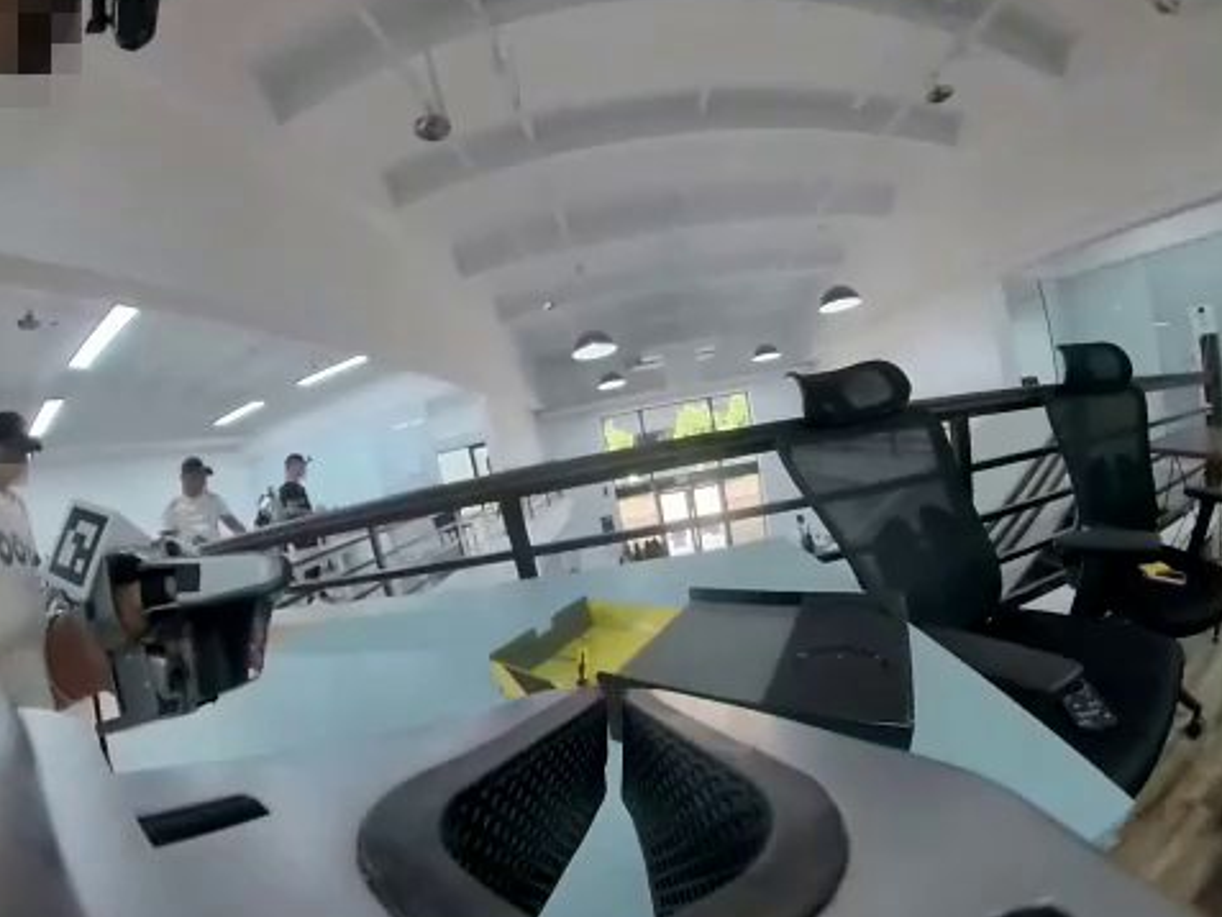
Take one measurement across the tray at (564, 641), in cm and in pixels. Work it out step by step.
Physical size ≈ 23.8 cm
Opposite edges: (499, 680), (665, 605)
Size in pixels = √((665 − 499)² + (680 − 605)²) = 182 px
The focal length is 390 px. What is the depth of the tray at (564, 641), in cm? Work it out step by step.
Depth = focal length × physical size / size in pixels = 390 × 23.8 / 182 = 51.0 cm
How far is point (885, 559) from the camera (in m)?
0.69
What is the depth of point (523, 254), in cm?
409.0
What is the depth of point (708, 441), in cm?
99.3
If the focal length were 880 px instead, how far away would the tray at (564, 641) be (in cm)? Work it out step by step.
Depth = focal length × physical size / size in pixels = 880 × 23.8 / 182 = 115.1 cm
